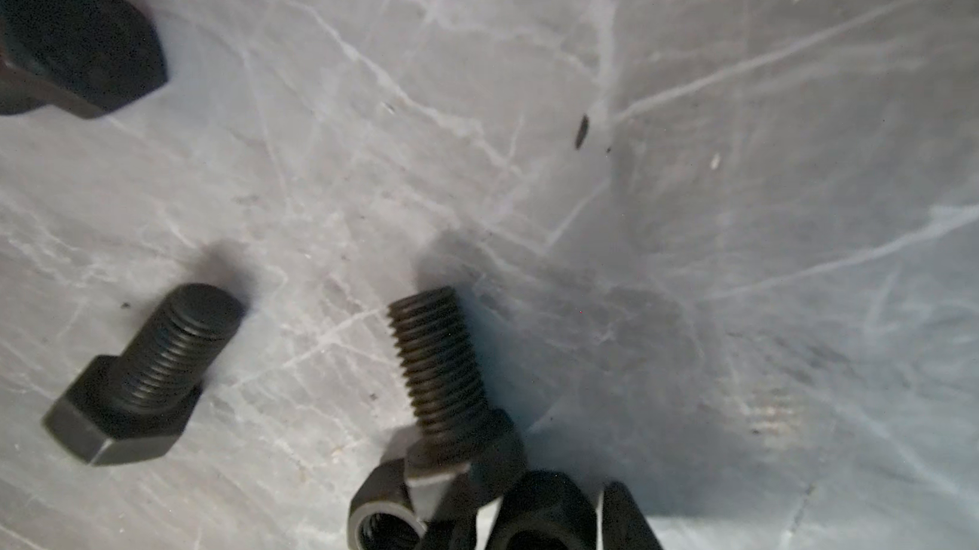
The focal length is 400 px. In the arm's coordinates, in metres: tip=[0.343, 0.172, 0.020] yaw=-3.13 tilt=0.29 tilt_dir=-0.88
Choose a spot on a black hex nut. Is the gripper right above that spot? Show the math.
Black hex nut: at (538, 542)
Going straight down, the gripper lands at: (534, 504)
Offset right in the picture ~ 0.001 m
Offset up in the picture ~ -0.011 m
Picture right, in the arm's axes = (cos(yaw), sin(yaw)) = (cos(-3.13), sin(-3.13)) = (-1.000, -0.012)
Picture up, in the arm's axes = (-sin(yaw), cos(yaw)) = (0.012, -1.000)
Move = offset right * picture right + offset up * picture up = 0.001 * (-1.000, -0.012) + (-0.011) * (0.012, -1.000) = (-0.001, 0.011) m
New position = tip + move = (0.343, 0.172) + (-0.001, 0.011) = (0.342, 0.183) m
Length of the move = sqrt((-0.001)**2 + 0.011**2) = 0.011 m
Lined up (within 0.02 m)? 0.011 < 0.02, so yes
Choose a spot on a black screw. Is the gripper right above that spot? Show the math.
Black screw: at (440, 374)
Going straight down, the gripper lands at: (534, 504)
Offset right in the picture ~ -0.018 m
Offset up in the picture ~ 0.034 m
Picture right, in the arm's axes = (cos(yaw), sin(yaw)) = (cos(-3.13), sin(-3.13)) = (-1.000, -0.012)
Picture up, in the arm's axes = (-sin(yaw), cos(yaw)) = (0.012, -1.000)
Move = offset right * picture right + offset up * picture up = -0.018 * (-1.000, -0.012) + 0.034 * (0.012, -1.000) = (0.018, -0.034) m
New position = tip + move = (0.343, 0.172) + (0.018, -0.034) = (0.361, 0.138) m
Length of the move = sqrt(0.018**2 + (-0.034)**2) = 0.038 m
Lined up (within 0.02 m)? 0.038 >= 0.02, so no
